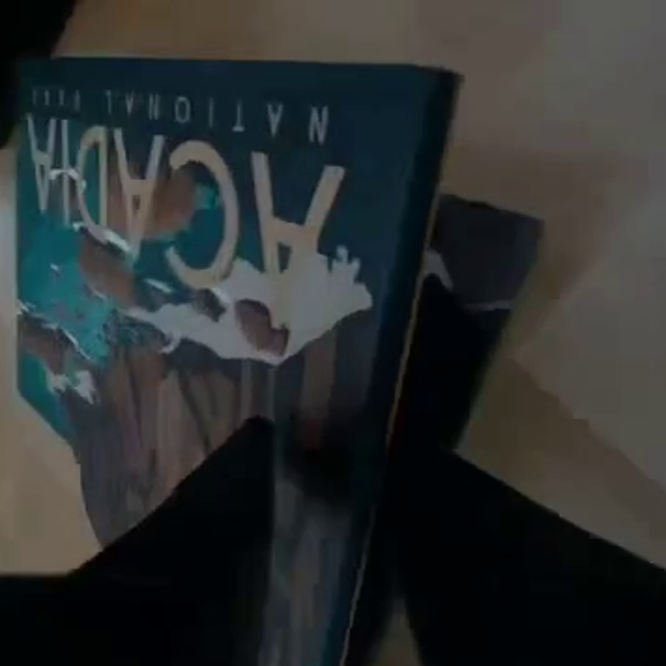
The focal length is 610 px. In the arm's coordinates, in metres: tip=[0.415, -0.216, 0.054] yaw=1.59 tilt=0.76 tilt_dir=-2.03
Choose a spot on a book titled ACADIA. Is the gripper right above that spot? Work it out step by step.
Book titled ACADIA: pixel (204, 281)
Spot straight below the gripper: (320, 448)
Offset right in the image ≈ -0.020 m
Offset up in the image ≈ 0.031 m
Image right, in the arm's axes = (cos(yaw), sin(yaw)) = (cos(1.59), sin(1.59)) = (-0.019, 1.000)
Image up, in the arm's axes = (-sin(yaw), cos(yaw)) = (-1.000, -0.019)
Move = offset right · image right + offset up · image up = -0.020 · (-0.019, 1.000) + 0.031 · (-1.000, -0.019) = (-0.031, -0.021) m
Goal = tip + move = (0.415, -0.216) + (-0.031, -0.021) = (0.384, -0.237) m
Distance to move = √((-0.031)² + (-0.021)²) = 0.037 m
Lined up (within 0.02 m)? 0.037 ≥ 0.02, so no
